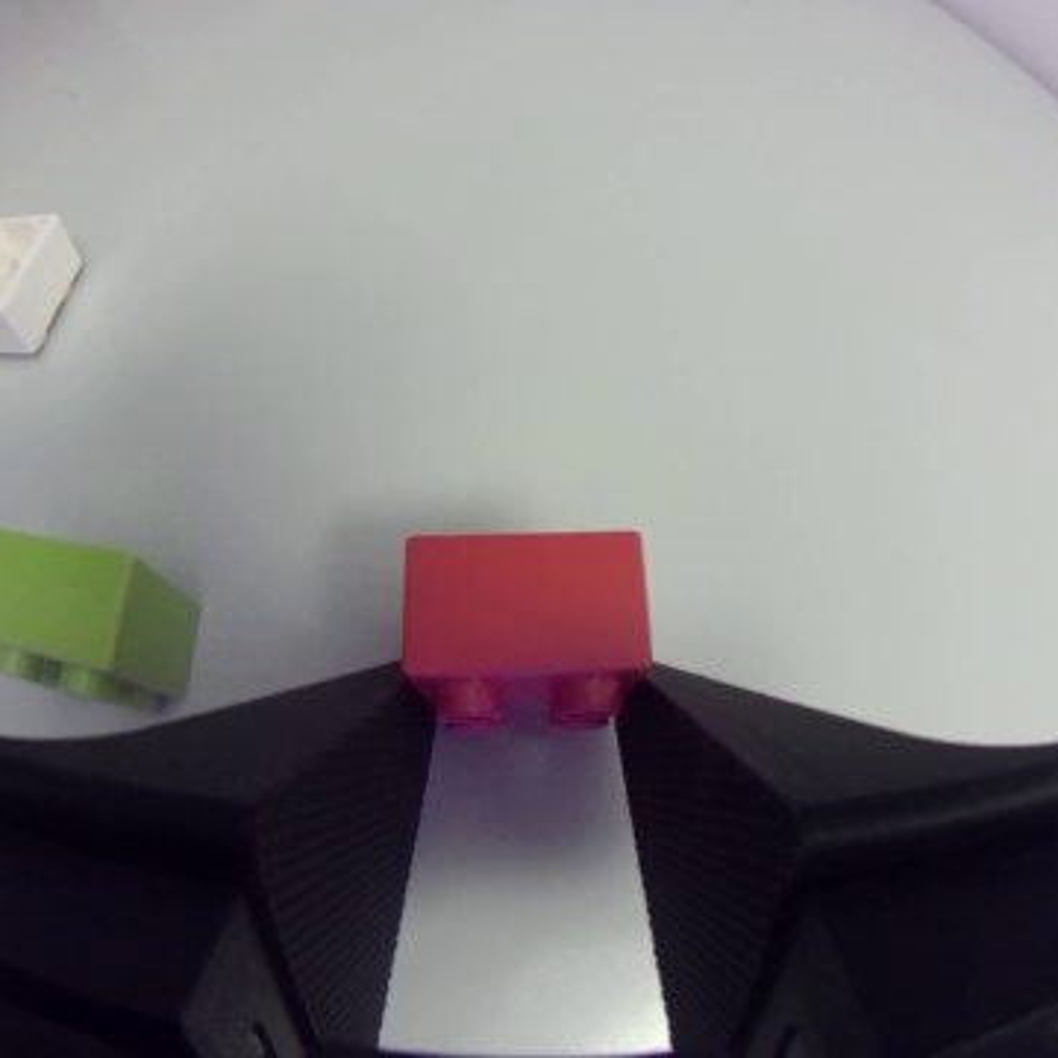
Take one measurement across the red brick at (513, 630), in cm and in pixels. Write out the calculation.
Actual size ≈ 3.4 cm
Opposite edges: (403, 634), (647, 627)
Size in the image = sqrt((647 - 403)^2 + (634 - 627)^2) = 244 px
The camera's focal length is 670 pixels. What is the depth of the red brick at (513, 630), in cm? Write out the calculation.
Depth = focal length * actual size / size in the image = 670 * 3.4 / 244 = 9.3 cm
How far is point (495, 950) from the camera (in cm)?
9.9
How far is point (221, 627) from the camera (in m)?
0.117
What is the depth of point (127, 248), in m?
0.151
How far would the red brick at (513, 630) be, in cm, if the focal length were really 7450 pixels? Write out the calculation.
Depth = focal length * actual size / size in the image = 7450 * 3.4 / 244 = 103.8 cm
